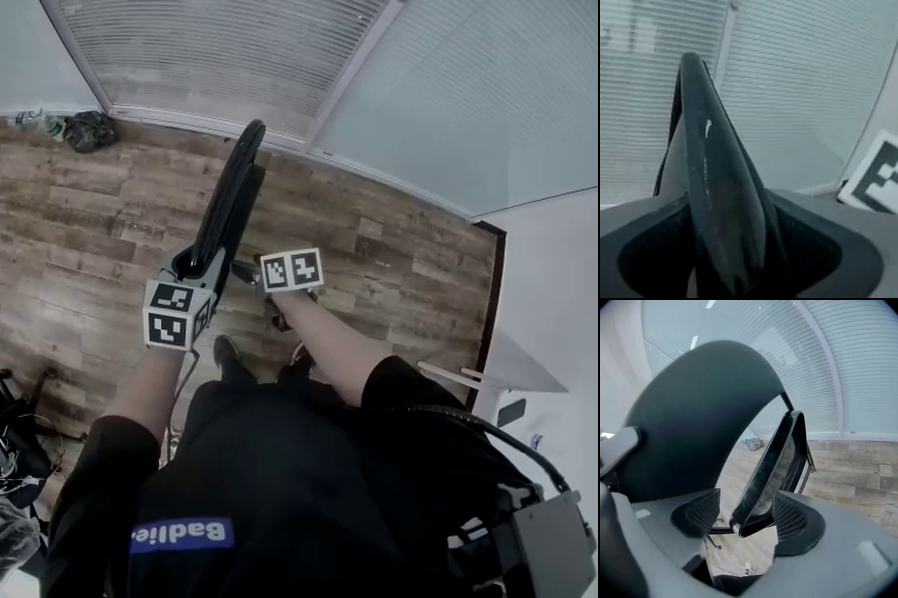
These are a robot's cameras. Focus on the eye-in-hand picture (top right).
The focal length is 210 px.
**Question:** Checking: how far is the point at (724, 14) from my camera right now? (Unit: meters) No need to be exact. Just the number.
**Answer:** 0.64

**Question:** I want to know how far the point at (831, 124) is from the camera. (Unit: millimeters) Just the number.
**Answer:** 1260

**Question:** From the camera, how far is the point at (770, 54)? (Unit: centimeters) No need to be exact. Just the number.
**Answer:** 82

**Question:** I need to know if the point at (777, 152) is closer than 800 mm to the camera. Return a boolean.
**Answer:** false

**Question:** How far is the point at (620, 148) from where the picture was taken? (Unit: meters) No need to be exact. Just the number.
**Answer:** 0.81

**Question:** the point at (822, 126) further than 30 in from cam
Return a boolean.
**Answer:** true

